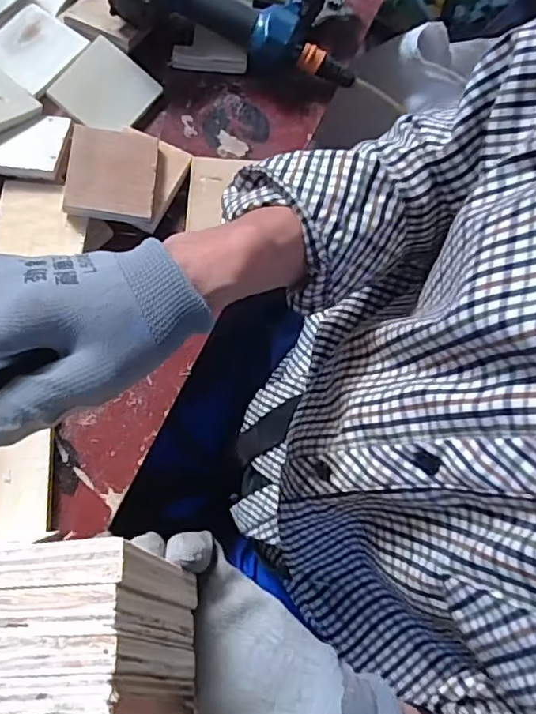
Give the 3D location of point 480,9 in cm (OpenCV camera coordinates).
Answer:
(40.8, -70.4, 116.6)

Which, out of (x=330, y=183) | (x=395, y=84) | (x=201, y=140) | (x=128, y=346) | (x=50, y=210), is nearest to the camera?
(x=128, y=346)

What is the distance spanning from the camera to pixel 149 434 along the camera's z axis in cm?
49.9

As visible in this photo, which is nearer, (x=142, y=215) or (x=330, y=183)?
(x=330, y=183)

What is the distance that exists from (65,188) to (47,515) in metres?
0.298

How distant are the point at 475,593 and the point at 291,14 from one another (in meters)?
0.548

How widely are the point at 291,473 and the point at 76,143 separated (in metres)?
0.360

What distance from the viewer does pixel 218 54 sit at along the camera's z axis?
0.571m

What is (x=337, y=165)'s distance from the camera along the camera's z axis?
0.336 meters

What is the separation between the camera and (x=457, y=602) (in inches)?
12.44

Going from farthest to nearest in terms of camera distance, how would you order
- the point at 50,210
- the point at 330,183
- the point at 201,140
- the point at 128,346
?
the point at 201,140 > the point at 50,210 > the point at 330,183 > the point at 128,346

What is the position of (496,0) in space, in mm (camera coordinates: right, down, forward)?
(430, -703, 1141)

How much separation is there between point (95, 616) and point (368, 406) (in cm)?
19.3

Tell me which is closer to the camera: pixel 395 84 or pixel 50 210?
pixel 50 210

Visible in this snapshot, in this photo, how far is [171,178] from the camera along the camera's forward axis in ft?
1.755

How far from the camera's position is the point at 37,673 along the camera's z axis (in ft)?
0.673

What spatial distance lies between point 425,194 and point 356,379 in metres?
0.121

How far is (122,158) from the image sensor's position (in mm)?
513

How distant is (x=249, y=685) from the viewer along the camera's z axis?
0.278 m

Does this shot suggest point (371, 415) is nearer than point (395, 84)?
Yes

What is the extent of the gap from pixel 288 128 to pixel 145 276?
384 mm

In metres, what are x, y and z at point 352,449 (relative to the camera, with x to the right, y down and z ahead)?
(0.044, 0.052, 0.351)

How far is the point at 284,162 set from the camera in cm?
34.4
